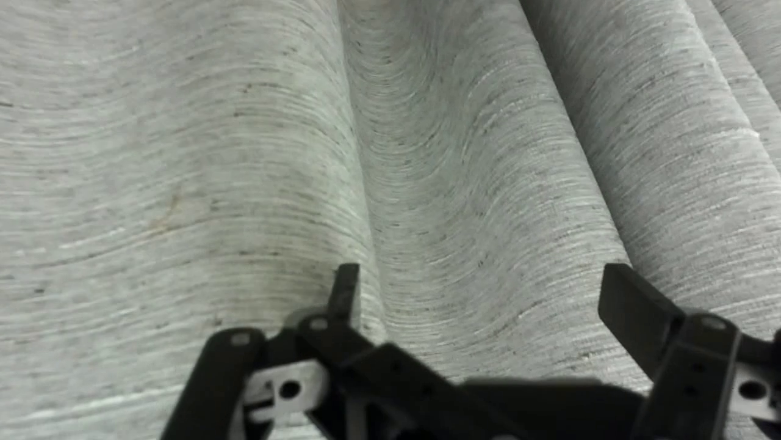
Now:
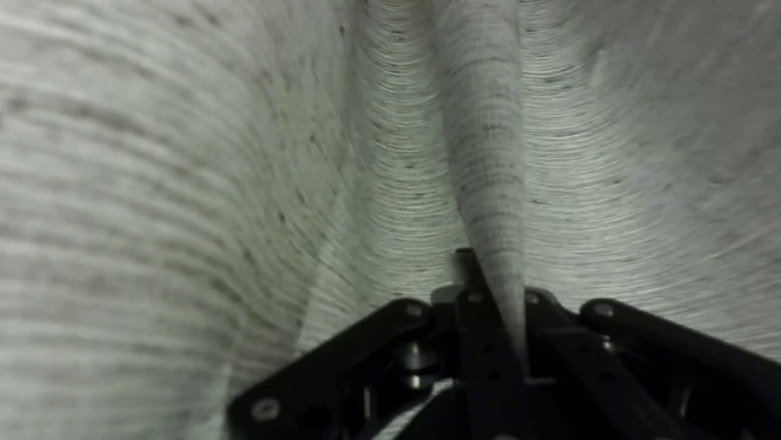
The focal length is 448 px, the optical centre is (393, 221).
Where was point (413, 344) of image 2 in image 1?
on the gripper
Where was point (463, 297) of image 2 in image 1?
on the gripper
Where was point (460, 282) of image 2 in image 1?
on the gripper
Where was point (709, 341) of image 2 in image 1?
on the gripper
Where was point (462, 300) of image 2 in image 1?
on the gripper
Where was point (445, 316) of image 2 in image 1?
on the gripper
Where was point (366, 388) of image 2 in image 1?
on the gripper
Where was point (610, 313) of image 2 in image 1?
on the gripper
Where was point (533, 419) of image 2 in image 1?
on the gripper
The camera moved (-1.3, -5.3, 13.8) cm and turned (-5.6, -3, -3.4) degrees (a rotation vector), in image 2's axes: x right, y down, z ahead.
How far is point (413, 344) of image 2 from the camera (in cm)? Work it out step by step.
In image 1: it moves with the camera, so can't triangulate
Depth ≈ 11.6 cm
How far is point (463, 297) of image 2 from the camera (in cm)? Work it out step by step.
In image 1: it moves with the camera, so can't triangulate
Depth ≈ 12.8 cm
